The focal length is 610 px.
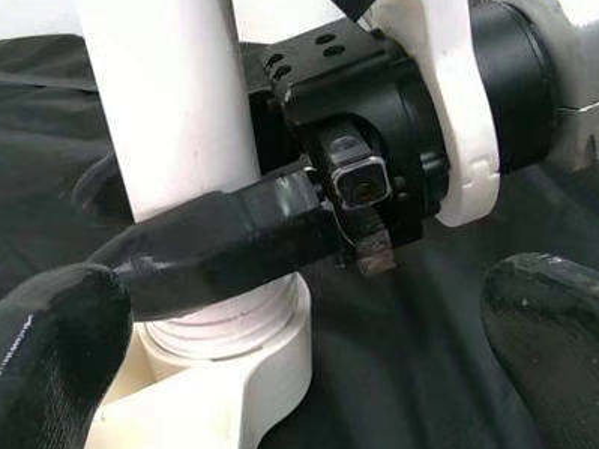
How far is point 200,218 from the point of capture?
0.146 metres

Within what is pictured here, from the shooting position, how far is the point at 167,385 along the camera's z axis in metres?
0.181

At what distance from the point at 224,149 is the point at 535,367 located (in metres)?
0.091

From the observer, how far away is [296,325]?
192mm

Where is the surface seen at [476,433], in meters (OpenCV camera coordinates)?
(0.053, 0.063, 0.186)

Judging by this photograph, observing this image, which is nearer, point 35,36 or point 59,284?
point 59,284

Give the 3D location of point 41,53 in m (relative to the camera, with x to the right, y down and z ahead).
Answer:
(-0.233, -0.155, 0.541)

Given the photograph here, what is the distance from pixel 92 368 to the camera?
8.3 cm

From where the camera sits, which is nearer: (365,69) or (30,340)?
(30,340)

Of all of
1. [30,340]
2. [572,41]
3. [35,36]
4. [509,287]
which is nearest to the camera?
[30,340]

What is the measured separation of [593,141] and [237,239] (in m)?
0.092

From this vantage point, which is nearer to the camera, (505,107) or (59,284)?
(59,284)

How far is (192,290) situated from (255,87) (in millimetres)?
55

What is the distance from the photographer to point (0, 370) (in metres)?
0.062

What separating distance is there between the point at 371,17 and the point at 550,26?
0.134ft

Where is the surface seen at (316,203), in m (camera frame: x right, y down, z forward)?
(0.004, -0.005, 0.141)

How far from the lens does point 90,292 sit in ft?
0.276

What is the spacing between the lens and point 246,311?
0.171 metres

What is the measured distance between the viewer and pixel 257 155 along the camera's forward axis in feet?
0.538

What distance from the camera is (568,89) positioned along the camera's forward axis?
0.150 metres

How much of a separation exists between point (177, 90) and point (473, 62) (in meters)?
0.068

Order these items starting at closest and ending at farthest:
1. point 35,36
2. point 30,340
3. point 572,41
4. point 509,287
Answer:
point 30,340 < point 509,287 < point 572,41 < point 35,36
